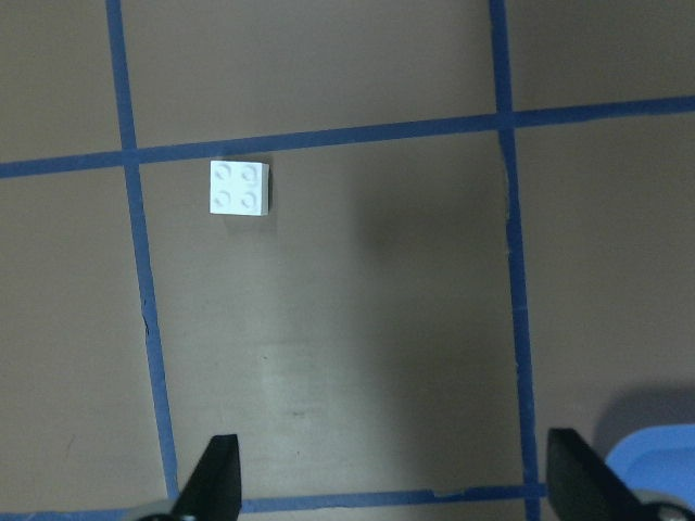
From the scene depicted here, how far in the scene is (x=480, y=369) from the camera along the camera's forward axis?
330 millimetres

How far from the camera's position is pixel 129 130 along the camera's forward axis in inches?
12.85

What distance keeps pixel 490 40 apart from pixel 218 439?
280 millimetres

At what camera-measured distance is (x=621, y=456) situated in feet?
1.016

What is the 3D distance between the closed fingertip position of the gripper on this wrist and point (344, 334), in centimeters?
17.3

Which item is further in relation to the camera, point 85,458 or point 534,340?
point 85,458

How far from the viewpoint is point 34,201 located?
334mm

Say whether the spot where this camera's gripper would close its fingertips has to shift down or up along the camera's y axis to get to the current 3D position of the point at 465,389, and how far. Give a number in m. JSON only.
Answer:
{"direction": "down", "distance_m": 0.026}

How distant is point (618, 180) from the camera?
315mm

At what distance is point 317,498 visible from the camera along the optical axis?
34.3cm

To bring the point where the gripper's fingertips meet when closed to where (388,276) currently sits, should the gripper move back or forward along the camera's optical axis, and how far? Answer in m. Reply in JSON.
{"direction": "forward", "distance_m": 0.167}

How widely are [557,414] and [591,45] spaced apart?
9.20 inches

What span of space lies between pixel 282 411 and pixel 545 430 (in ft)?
0.573

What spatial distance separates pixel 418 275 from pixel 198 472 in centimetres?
22.3

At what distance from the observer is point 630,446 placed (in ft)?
1.010

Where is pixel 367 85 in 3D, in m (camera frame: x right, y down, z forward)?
(0.011, -0.111, 0.316)

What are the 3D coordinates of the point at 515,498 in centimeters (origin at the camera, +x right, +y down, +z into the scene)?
(11.0, 15.8, 33.6)

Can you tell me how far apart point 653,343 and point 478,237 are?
0.431 ft

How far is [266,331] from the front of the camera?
335 millimetres

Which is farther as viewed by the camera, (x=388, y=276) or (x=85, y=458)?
(x=85, y=458)

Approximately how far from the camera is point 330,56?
0.316m

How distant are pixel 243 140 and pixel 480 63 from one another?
0.512ft

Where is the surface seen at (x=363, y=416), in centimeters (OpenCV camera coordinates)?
(0.9, 10.3, 33.7)

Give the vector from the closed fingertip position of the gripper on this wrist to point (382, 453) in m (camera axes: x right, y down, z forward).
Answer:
(0.009, 0.071, 0.178)

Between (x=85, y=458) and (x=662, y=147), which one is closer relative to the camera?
(x=662, y=147)
